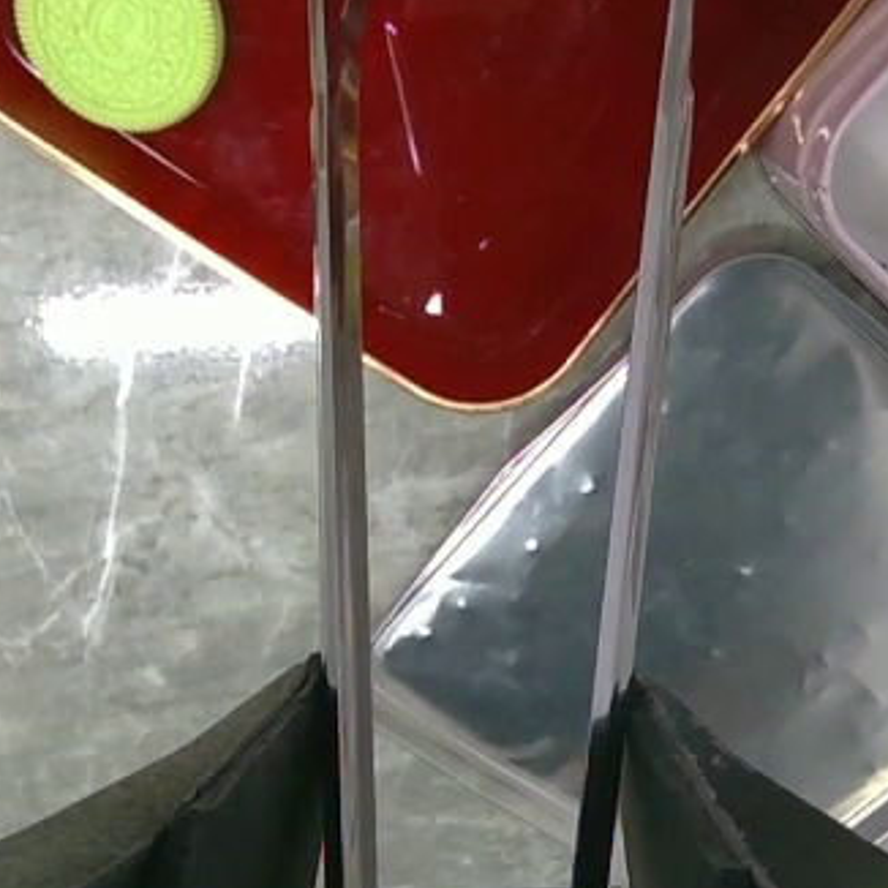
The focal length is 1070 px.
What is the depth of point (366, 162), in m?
0.257
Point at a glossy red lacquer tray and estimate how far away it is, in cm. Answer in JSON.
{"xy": [524, 151], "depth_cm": 25.7}
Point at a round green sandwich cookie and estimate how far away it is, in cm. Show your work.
Location: (121, 17)
Edges: (14, 23), (222, 23)
Size in the image = 222 - 14 = 208 px
Actual size: about 4.5 cm
Depth = focal length * actual size / size in the image = 1070 * 4.5 / 208 = 23.1 cm
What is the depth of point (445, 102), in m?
0.251
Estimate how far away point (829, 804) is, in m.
0.372
